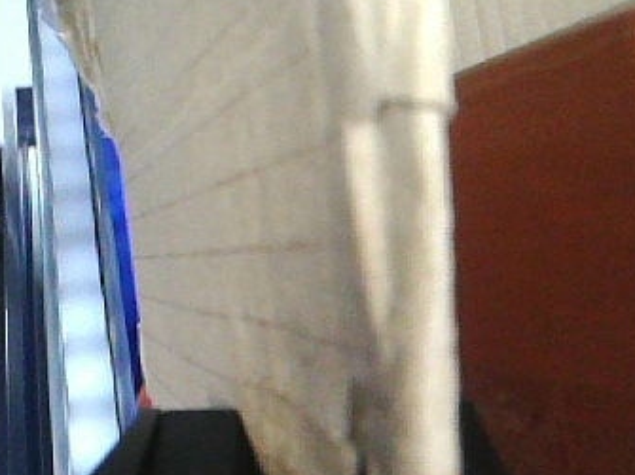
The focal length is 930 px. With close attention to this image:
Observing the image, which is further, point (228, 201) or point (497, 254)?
point (497, 254)

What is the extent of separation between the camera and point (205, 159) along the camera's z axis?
0.389ft

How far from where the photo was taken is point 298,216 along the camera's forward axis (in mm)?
81

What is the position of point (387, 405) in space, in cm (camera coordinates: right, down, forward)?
(0.5, 1.2, 6.7)

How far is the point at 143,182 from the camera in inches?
7.08

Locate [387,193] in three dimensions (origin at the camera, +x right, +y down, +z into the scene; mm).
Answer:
(5, -3, 66)

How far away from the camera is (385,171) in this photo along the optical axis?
6.6 centimetres

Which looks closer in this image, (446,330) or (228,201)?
(446,330)

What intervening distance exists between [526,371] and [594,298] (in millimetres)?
33

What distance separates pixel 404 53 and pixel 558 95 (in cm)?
8.6

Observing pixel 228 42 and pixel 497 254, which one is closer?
pixel 228 42

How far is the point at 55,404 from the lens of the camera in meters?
0.454

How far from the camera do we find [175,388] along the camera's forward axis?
0.540 feet

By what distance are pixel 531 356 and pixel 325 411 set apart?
109 millimetres

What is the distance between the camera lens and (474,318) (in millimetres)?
192

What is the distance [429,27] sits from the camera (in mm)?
64

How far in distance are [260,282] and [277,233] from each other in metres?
0.012

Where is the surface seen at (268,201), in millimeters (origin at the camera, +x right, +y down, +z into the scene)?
(-5, -4, 91)

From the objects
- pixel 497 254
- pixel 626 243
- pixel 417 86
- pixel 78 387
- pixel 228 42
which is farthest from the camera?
pixel 78 387

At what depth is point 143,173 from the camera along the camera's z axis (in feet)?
0.584

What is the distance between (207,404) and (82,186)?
397 millimetres

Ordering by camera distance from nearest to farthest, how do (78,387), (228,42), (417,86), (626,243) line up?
(417,86), (228,42), (626,243), (78,387)

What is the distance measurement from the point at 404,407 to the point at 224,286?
54mm
